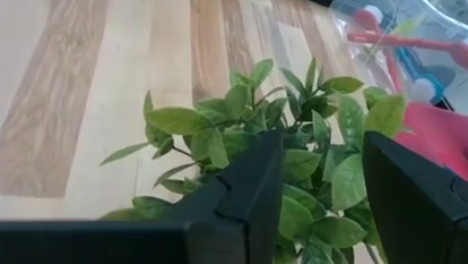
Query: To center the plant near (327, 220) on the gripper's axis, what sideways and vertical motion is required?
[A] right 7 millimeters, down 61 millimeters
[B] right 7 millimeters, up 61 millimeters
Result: A
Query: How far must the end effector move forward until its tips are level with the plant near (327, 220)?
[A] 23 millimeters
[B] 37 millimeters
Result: B
